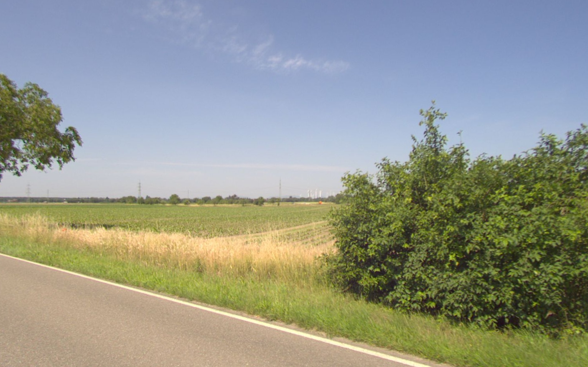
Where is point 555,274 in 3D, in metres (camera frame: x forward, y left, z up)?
(4.86, -2.87, -0.98)

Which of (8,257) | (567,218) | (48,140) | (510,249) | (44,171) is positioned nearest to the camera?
(567,218)

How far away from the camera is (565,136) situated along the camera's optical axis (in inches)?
228

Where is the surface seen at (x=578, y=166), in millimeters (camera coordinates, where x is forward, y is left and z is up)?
(5170, -3290, 189)

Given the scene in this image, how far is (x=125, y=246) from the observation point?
1095cm

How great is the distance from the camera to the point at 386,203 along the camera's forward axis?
685 cm

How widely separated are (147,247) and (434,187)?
7191mm

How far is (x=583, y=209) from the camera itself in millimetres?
5371

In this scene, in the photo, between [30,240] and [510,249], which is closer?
[510,249]

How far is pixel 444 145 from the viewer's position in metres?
5.79

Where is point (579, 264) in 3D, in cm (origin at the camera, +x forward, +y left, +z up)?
(485, -310, -86)

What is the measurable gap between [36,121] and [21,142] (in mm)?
4633

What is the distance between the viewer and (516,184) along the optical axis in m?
5.71

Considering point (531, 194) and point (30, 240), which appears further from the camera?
point (30, 240)

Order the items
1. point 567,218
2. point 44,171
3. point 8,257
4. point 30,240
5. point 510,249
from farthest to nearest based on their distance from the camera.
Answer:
1. point 44,171
2. point 30,240
3. point 8,257
4. point 510,249
5. point 567,218

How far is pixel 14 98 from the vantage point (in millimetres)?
22785

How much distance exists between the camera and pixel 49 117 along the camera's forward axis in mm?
25457

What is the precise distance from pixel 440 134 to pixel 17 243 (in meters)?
14.1

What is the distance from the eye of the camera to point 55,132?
29.7 metres

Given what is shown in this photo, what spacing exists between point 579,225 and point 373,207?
8.87 feet

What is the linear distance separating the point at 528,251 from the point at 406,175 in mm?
2566

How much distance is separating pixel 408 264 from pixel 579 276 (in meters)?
10.2

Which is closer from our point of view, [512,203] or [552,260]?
[552,260]
